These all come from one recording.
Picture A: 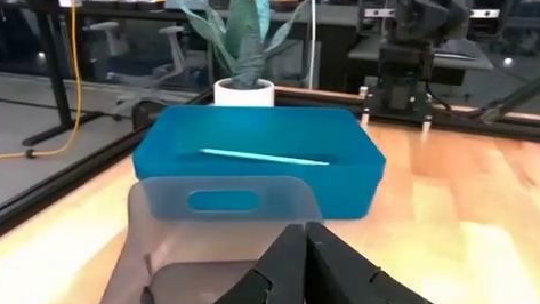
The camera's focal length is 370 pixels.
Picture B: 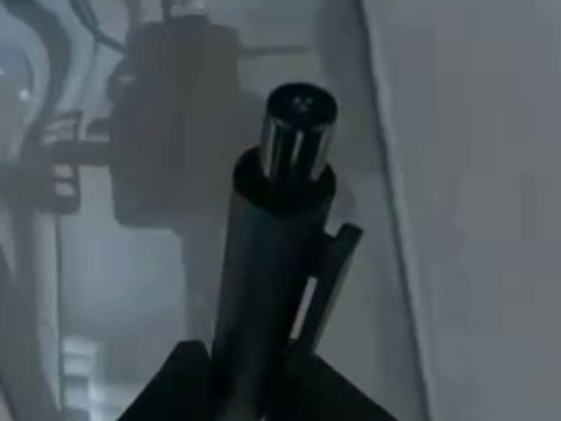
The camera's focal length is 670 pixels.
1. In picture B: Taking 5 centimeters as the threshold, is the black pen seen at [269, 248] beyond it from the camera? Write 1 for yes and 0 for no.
1
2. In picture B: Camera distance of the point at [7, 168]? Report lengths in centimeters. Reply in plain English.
From the lens, the point at [7, 168] is about 17.0 centimeters away.
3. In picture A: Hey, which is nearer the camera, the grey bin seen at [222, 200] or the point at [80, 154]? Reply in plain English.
Comparing how far the grey bin seen at [222, 200] and the point at [80, 154] are from the camera, the nearer is the grey bin seen at [222, 200].
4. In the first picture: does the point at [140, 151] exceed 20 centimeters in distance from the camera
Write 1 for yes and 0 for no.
1
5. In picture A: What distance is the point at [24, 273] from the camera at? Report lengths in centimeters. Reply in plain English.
The distance between the lens and the point at [24, 273] is 30.8 centimeters.
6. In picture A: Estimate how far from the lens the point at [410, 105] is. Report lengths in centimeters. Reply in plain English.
Measured from the camera, the point at [410, 105] is 66.4 centimeters away.
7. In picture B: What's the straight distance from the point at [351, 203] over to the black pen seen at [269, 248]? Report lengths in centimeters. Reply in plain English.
Taking depth into account, the point at [351, 203] and the black pen seen at [269, 248] are 11.3 centimeters apart.
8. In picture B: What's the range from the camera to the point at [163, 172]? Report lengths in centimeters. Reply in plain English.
As far as I can tell, the point at [163, 172] is 17.7 centimeters from the camera.
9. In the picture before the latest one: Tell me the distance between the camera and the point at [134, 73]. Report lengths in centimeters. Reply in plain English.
Looking through the camera, the point at [134, 73] is about 345.8 centimeters away.
